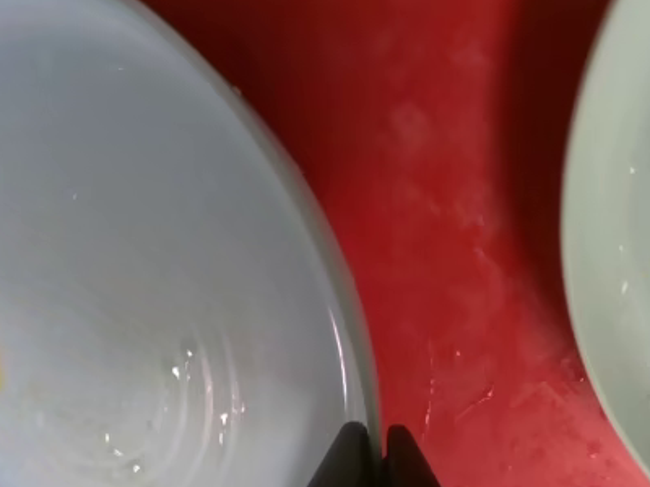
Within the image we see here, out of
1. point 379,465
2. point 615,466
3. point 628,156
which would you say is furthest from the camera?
point 615,466

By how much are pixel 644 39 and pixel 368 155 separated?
0.062 meters

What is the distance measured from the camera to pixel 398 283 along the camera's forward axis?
0.431ft

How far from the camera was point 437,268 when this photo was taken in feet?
0.419

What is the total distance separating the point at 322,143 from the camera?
0.128 metres

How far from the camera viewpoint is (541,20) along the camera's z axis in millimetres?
108

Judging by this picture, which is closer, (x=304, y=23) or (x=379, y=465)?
(x=379, y=465)

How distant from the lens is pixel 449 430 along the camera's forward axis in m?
0.137

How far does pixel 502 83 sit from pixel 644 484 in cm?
10.7

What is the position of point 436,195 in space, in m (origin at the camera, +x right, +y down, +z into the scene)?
(0.027, -0.011, 0.123)

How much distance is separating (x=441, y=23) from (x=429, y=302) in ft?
0.213

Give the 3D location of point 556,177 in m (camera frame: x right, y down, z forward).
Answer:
(0.052, -0.015, 0.115)

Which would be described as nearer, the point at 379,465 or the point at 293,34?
the point at 379,465

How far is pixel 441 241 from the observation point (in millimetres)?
126

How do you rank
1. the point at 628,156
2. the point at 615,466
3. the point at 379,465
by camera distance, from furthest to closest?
the point at 615,466, the point at 628,156, the point at 379,465

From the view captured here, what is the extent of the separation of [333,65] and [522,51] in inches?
1.66

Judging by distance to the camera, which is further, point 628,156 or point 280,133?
point 280,133

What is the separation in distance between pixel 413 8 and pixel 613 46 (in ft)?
0.139

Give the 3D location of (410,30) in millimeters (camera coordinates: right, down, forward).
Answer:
(19, -47, 116)

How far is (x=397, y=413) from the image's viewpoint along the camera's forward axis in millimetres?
140

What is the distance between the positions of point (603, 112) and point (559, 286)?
4.1 cm

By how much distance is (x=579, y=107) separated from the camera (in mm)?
106

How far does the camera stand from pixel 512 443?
13.3cm
